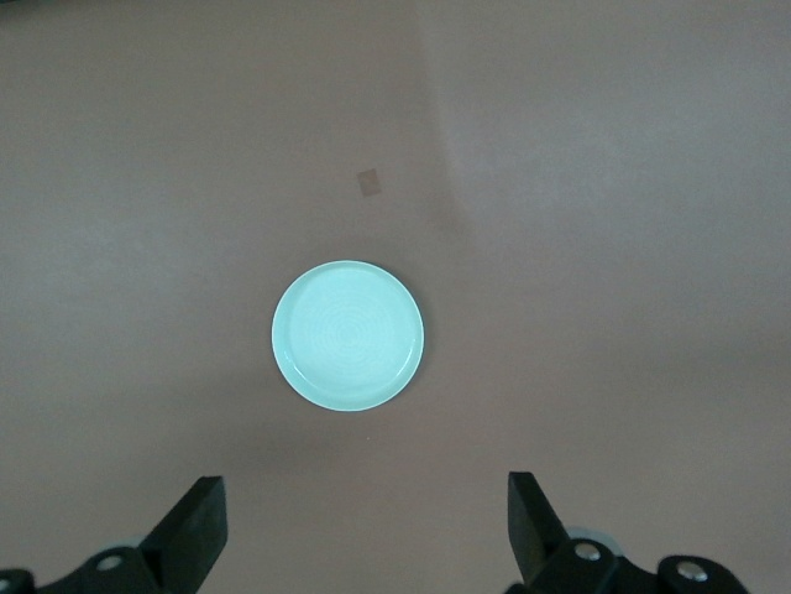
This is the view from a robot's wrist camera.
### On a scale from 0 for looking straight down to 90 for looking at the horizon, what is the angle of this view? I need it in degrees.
~5°

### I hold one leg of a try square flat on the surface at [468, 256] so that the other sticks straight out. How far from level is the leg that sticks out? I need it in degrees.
~90°

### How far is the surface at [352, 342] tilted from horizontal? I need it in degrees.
~0°

